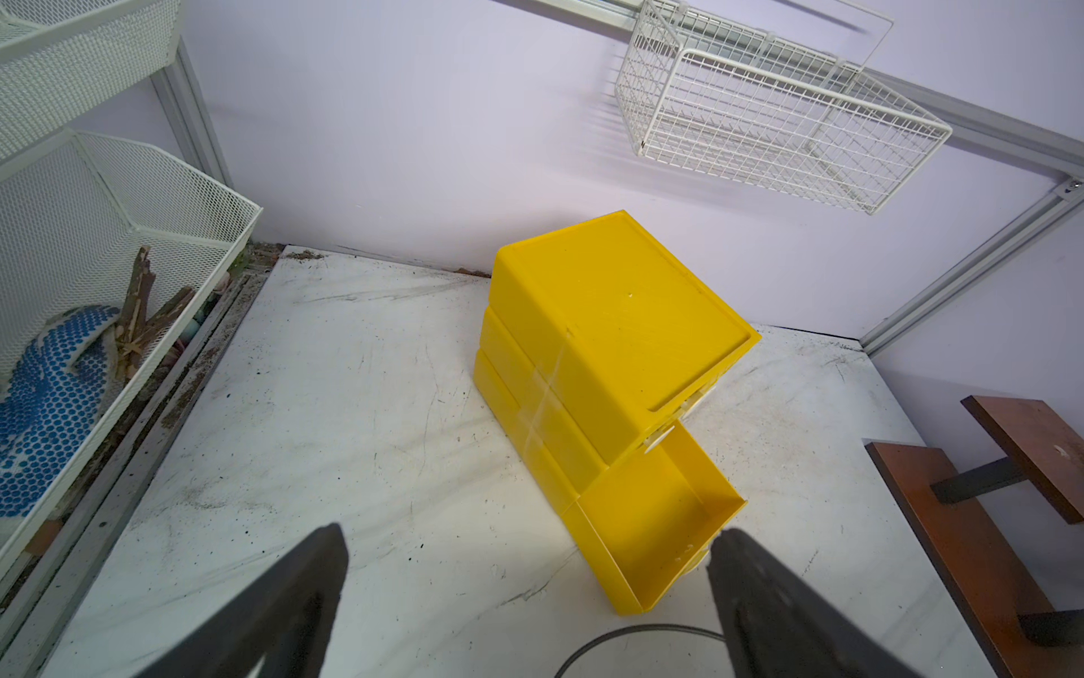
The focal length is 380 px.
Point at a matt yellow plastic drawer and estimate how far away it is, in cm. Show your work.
Location: (626, 335)
Endpoints: (528, 240), (689, 406)
Span in the image = √((689 − 528)² + (406 − 240)²) = 231 px
Physical span ≈ 20.5 cm
Depth = focal length × physical span ÷ span in the image = 380 × 20.5 ÷ 231 = 33.7 cm
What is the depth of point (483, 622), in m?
0.372
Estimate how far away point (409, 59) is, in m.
0.437
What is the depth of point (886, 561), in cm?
51.4
